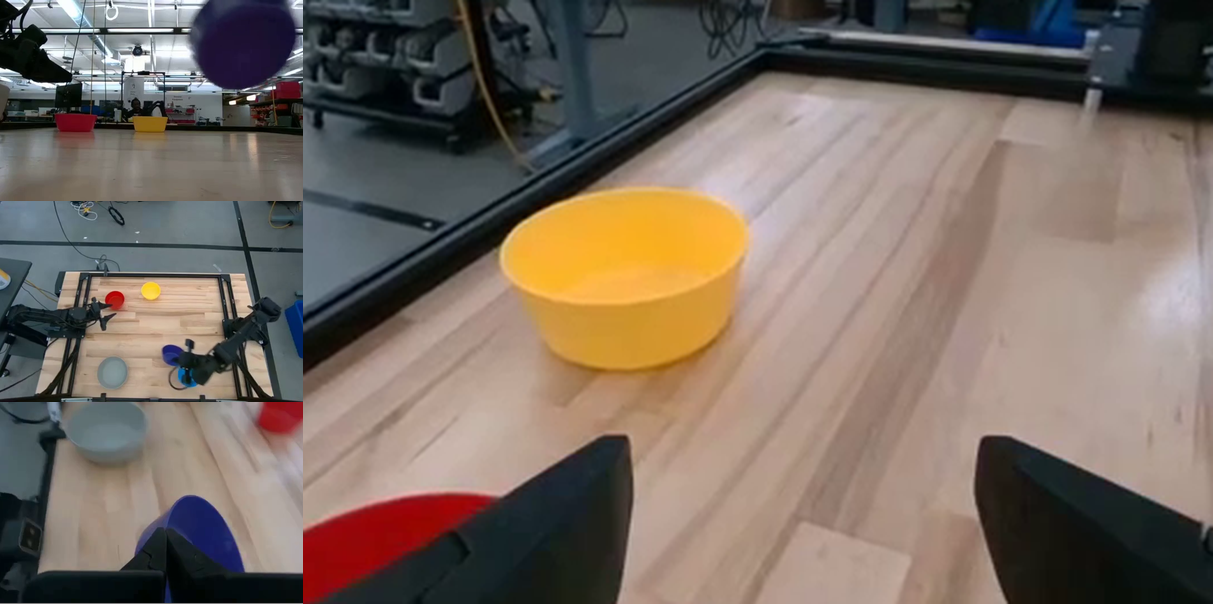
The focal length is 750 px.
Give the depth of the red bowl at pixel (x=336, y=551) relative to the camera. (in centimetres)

About 22.1 cm.

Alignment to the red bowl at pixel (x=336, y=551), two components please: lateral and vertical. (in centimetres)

Left: 13.1 cm; down: 7.8 cm.

